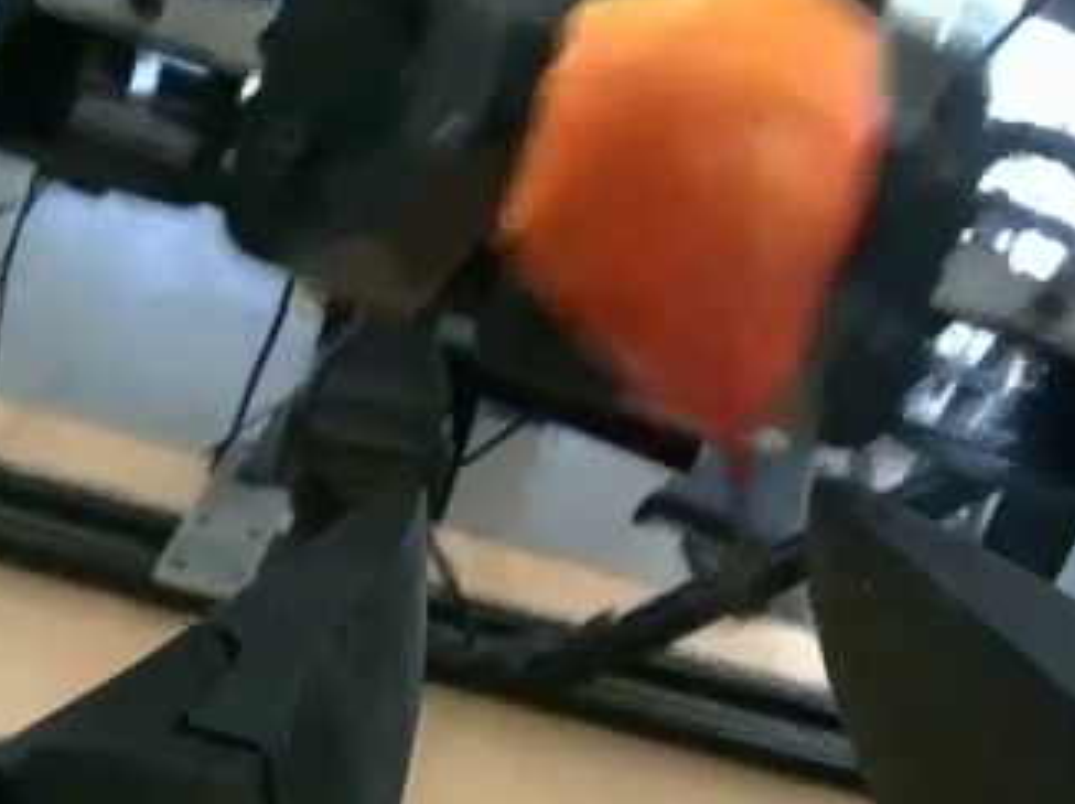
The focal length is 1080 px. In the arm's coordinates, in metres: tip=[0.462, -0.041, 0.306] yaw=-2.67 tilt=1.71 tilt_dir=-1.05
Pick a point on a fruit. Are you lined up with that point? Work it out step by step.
Fruit: at (706, 190)
Spot straight below the gripper: below the image
Offset right in the image ≈ -0.007 m
Offset up in the image ≈ -0.027 m (measured in the arm's xy plane; from this camera angle, the point appears above the landing spot)
Image right, in the arm's axes = (cos(yaw), sin(yaw)) = (cos(-2.67), sin(-2.67)) = (-0.891, -0.454)
Image up, in the arm's axes = (-sin(yaw), cos(yaw)) = (0.454, -0.891)
Move = offset right · image right + offset up · image up = -0.007 · (-0.891, -0.454) + (-0.027) · (0.454, -0.891) = (-0.006, 0.027) m
Target = tip + move = (0.462, -0.041) + (-0.006, 0.027) = (0.456, -0.014) m
Distance to move = √((-0.006)² + 0.027²) = 0.028 m
Lined up (within 0.02 m)? 0.028 ≥ 0.02, so no
